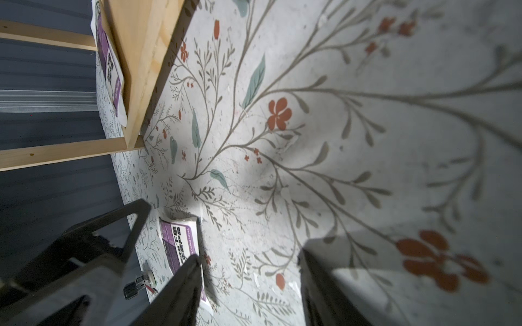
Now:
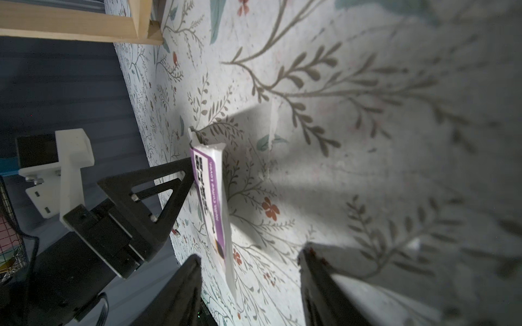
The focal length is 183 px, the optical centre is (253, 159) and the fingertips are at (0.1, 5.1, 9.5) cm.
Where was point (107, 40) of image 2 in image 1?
[106, 153]
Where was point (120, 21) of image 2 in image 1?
[116, 141]
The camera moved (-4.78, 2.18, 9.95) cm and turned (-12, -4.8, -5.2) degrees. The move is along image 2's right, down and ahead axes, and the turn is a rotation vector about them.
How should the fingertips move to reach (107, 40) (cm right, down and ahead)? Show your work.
In image 1: (106, 153)
Lens distortion: small, but non-square pixels can throw off triangulation
Depth by eye ~ 17.2 cm
Right of the camera ~ -13.7 cm
Down from the camera ~ -10.5 cm
From the fingertips = (right, down, depth) - fingertips = (-13.7, -10.5, 17.2) - (0.1, 5.1, 9.5) = (-13.8, -15.6, 7.7) cm
Between the fingers? no
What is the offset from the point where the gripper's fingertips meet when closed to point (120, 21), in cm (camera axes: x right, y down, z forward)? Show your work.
In image 1: (116, 141)
Lens distortion: small, but non-square pixels can throw off triangulation
Depth by eye ~ 17.4 cm
Right of the camera ~ -12.6 cm
Down from the camera ~ -12.3 cm
From the fingertips = (right, down, depth) - fingertips = (-12.6, -12.3, 17.4) - (0.1, 5.1, 9.5) = (-12.7, -17.4, 7.9) cm
Between the fingers? no
